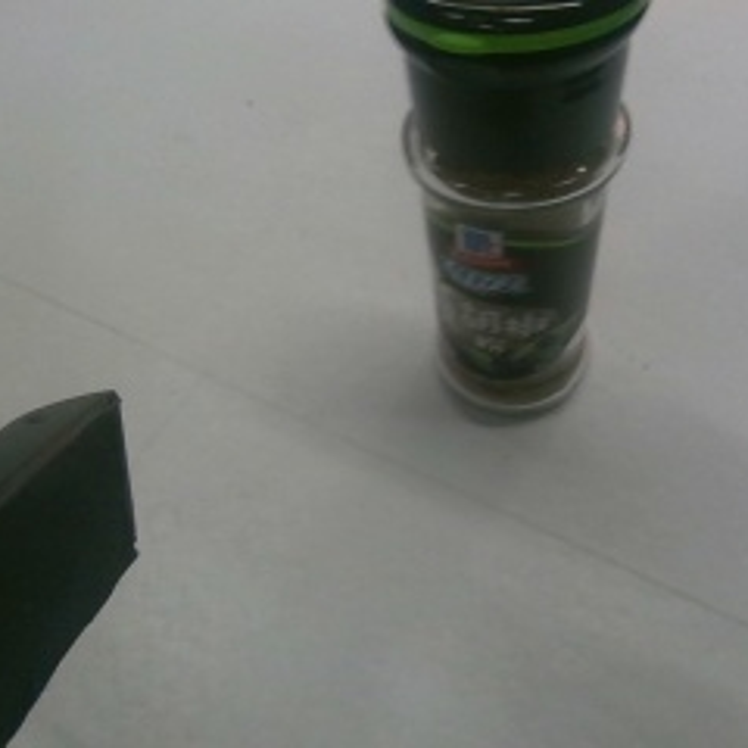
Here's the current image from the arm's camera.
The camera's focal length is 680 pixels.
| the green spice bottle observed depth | 11 cm |
